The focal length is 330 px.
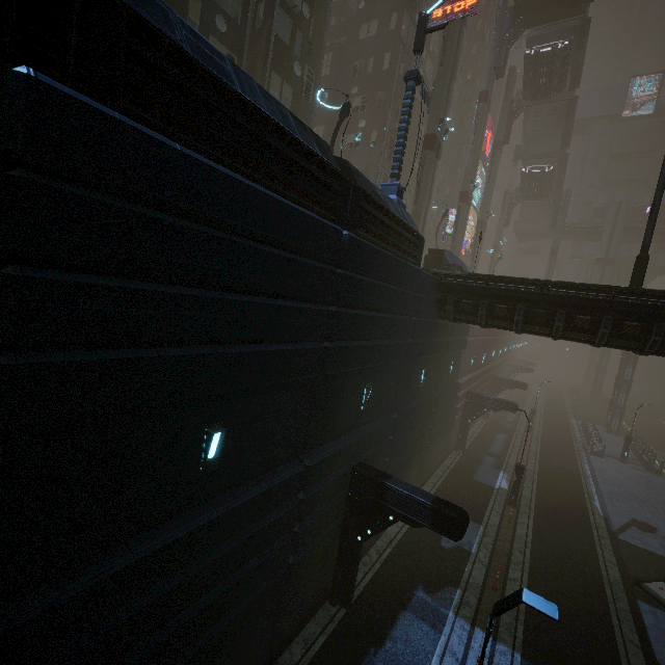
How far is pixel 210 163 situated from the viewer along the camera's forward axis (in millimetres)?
4844

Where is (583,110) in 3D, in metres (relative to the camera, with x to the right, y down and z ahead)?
(46.65, -41.24, 61.81)

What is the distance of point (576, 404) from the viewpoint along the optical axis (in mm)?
53125

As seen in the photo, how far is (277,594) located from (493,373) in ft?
116

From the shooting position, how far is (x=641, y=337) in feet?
36.9

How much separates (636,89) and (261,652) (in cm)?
8976

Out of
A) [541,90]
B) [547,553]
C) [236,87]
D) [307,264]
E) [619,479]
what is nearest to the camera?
[236,87]

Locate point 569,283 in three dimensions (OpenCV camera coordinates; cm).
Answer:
(809, -168, 1133)

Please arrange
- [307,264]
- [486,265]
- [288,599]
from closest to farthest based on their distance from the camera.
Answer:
1. [307,264]
2. [288,599]
3. [486,265]

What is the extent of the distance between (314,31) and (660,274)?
72478 mm

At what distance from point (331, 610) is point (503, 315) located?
490 inches

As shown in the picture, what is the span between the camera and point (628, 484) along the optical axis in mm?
25359

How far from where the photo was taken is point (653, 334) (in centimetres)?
1081

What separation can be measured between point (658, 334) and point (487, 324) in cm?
524

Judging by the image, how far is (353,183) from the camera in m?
8.66

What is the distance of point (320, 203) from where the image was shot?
7.89 m

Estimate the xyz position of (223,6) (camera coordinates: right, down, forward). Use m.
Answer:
(-5.28, -15.83, 16.16)

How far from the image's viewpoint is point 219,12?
626 inches

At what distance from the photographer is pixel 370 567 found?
1320 cm

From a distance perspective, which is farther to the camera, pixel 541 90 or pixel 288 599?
pixel 541 90

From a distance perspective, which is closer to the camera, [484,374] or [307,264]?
[307,264]

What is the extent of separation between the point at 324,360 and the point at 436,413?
1304 cm

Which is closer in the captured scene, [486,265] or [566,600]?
[566,600]
